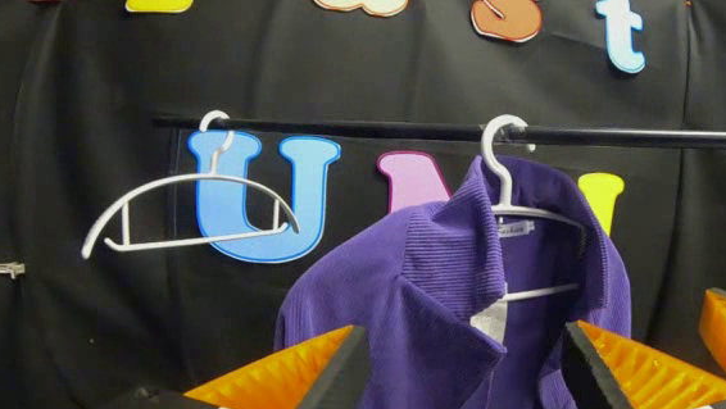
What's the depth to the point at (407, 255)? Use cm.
About 30.6 cm
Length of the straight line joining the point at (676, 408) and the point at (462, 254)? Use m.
About 0.229 m
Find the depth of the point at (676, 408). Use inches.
About 2.7 in
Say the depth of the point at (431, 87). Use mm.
About 803 mm
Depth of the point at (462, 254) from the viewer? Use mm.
About 298 mm
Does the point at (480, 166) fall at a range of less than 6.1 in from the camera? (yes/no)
No
